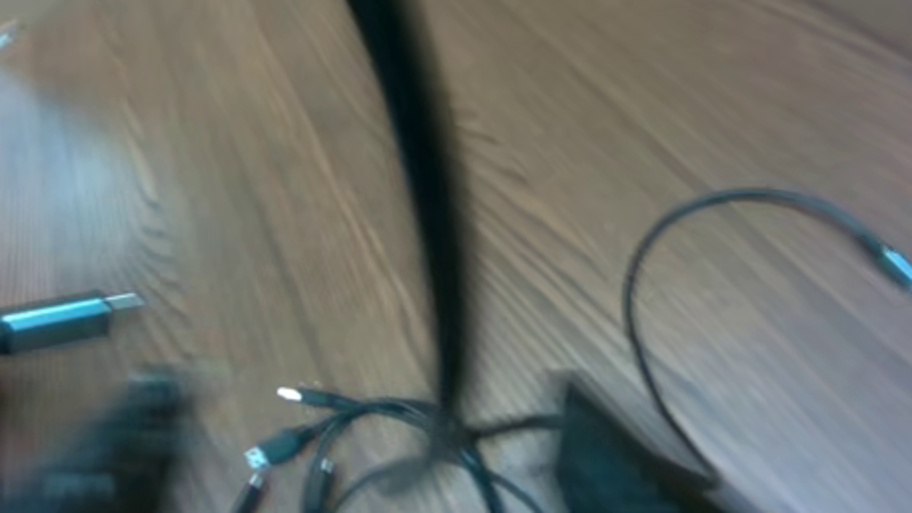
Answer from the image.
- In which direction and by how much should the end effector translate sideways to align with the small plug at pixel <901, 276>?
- 29.6 cm to the right
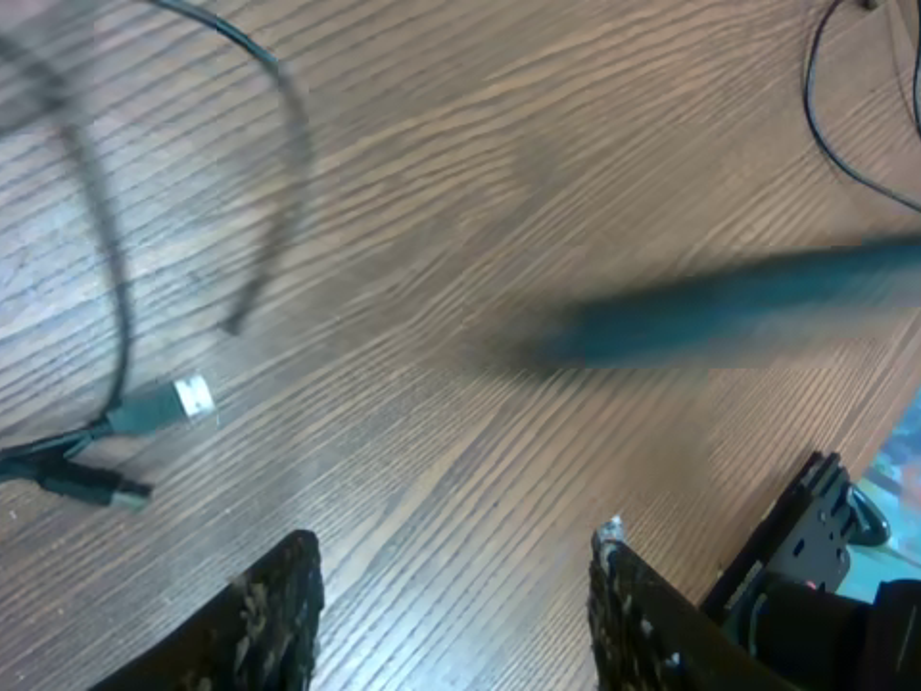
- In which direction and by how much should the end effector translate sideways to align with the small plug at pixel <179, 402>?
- 12.5 cm to the left
